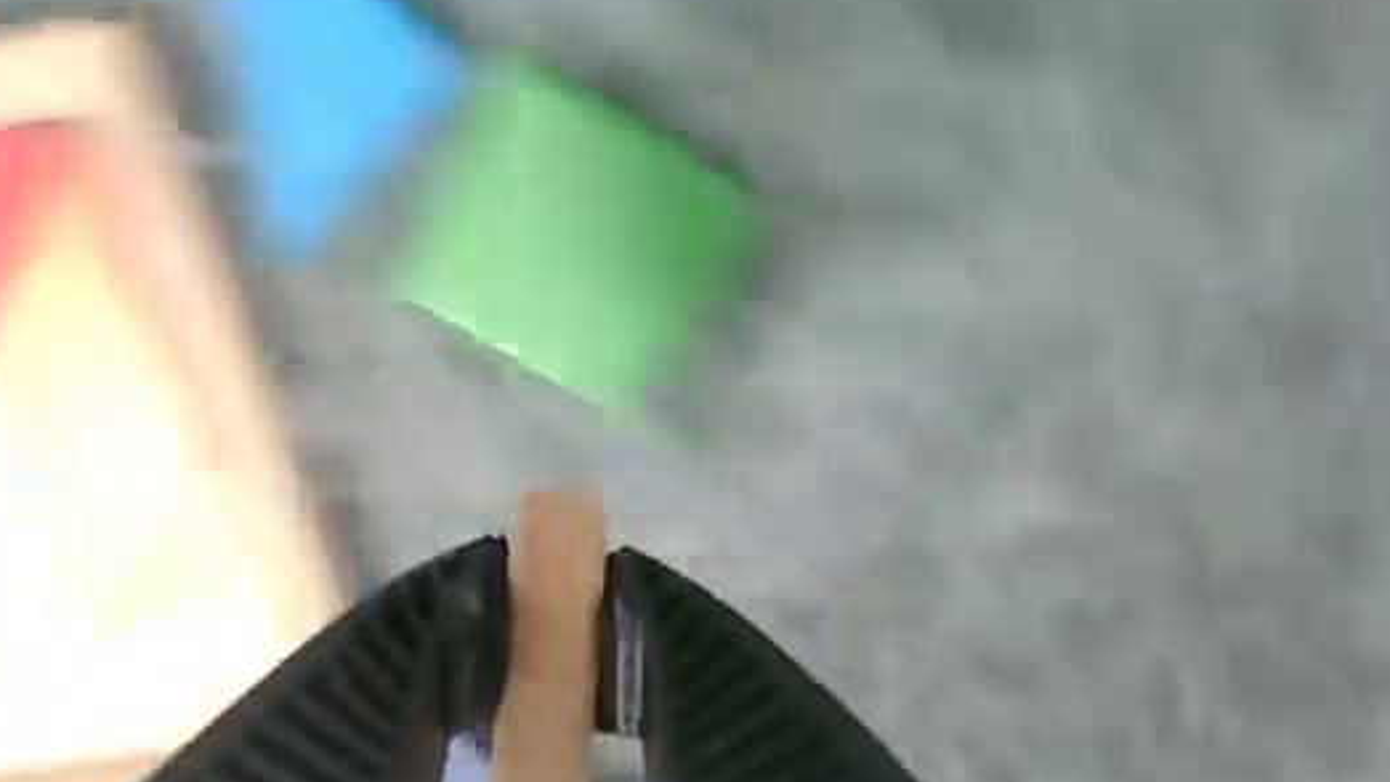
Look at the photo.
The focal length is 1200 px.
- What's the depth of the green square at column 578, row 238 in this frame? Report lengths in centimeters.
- 15.5 cm
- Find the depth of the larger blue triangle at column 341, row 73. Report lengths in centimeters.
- 14.5 cm
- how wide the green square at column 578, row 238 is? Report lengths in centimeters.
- 4.0 cm
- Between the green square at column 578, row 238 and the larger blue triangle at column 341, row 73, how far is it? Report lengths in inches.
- 1.4 in
